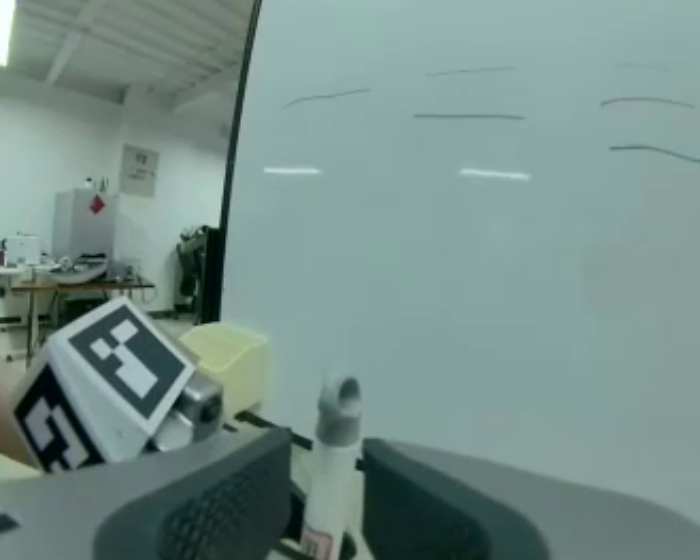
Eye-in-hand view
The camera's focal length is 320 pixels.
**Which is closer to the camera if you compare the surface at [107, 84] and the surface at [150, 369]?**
surface at [150, 369]

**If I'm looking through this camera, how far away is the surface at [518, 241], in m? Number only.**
0.35

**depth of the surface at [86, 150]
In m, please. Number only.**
2.94

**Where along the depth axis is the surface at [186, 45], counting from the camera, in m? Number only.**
2.46

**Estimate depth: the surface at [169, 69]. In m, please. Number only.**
2.86

